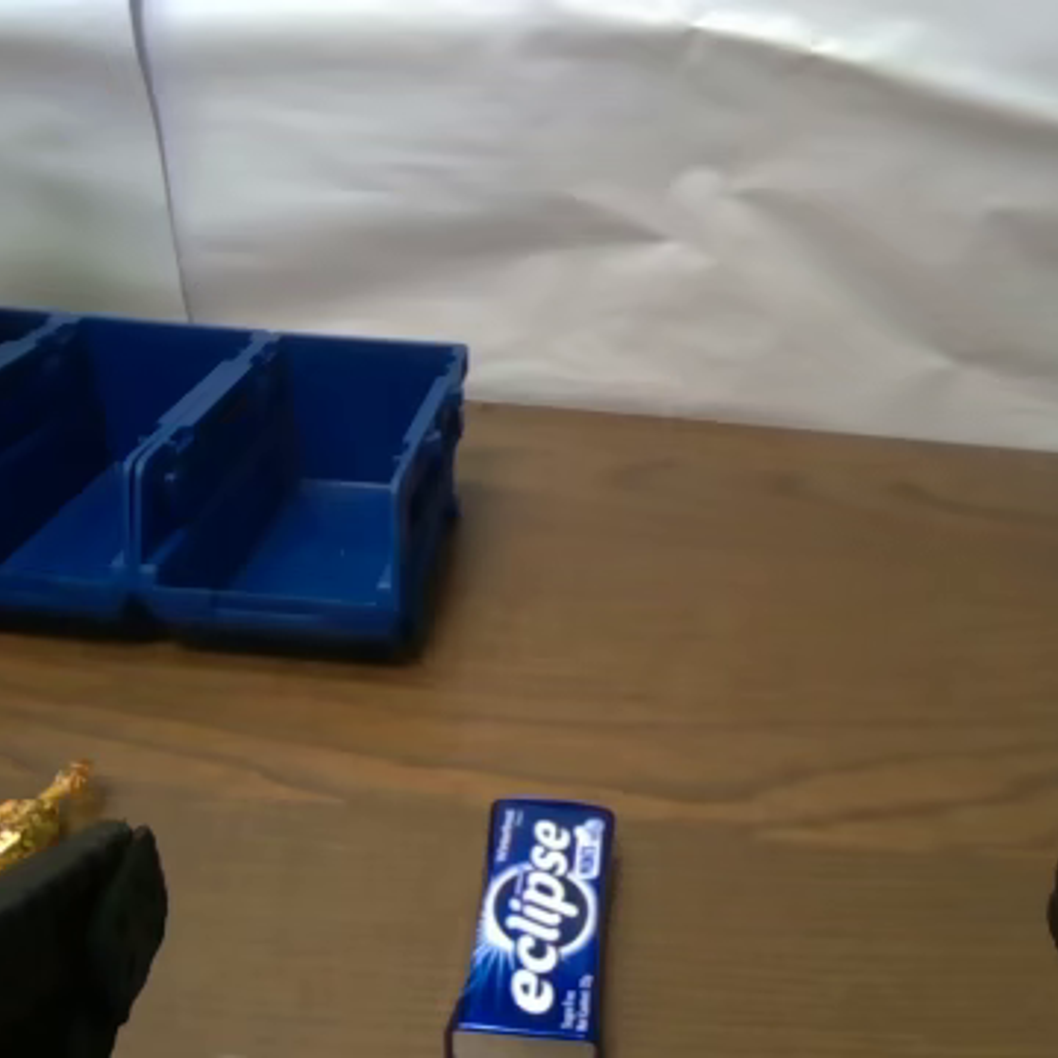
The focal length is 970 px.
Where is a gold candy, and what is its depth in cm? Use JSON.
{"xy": [24, 824], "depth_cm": 28.4}
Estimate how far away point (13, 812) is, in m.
0.286
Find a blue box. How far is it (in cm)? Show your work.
Location: (527, 1012)
Edge pixels: (477, 926), (603, 936)
Size in the image = sqrt((603 - 477)^2 + (936 - 926)^2) = 126 px
Actual size: about 3.4 cm
Depth = focal length * actual size / size in the image = 970 * 3.4 / 126 = 26.2 cm
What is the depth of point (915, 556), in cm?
49.4
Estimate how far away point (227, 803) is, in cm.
31.7
